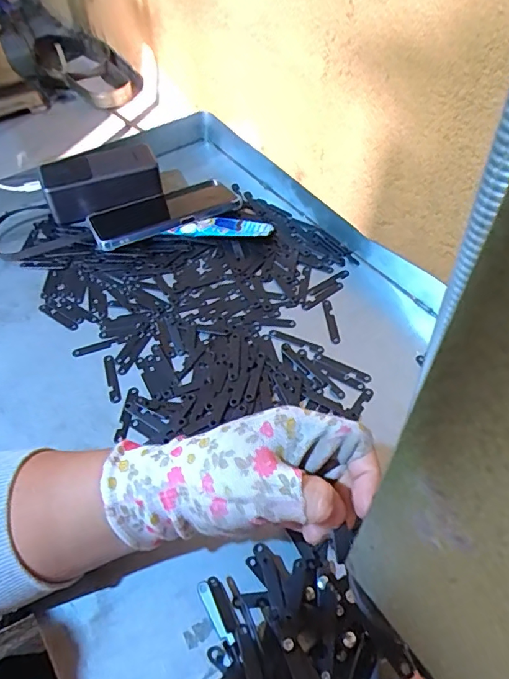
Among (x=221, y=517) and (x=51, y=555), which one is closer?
(x=221, y=517)

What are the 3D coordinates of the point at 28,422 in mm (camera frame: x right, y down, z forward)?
(-185, 68, 405)

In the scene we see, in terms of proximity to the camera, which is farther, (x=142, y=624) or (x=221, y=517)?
(x=142, y=624)

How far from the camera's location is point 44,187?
0.537 m

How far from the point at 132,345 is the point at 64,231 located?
194mm

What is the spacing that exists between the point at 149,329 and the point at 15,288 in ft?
0.513

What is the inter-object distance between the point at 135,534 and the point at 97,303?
10.73 inches

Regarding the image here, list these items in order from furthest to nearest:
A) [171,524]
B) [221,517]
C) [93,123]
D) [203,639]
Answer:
[93,123] > [203,639] > [171,524] > [221,517]

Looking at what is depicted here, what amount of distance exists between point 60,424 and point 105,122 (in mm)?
2156

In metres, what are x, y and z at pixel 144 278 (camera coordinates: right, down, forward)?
(-0.113, -0.063, 0.506)

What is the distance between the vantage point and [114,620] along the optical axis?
30.9 centimetres

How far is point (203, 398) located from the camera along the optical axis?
40.8 centimetres

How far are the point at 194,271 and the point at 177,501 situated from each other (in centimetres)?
29.7

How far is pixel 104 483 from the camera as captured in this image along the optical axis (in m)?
0.266

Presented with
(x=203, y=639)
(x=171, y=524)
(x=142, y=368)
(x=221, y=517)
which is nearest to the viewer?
(x=221, y=517)

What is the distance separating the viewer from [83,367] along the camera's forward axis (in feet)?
1.447

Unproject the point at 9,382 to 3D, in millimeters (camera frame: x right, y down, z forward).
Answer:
(-212, 37, 428)

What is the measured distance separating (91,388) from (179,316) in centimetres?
10.4

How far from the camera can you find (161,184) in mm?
573

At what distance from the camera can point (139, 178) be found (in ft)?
1.837

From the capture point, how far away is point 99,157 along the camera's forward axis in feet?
1.813

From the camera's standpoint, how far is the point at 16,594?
277 mm

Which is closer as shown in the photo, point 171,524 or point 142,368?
point 171,524
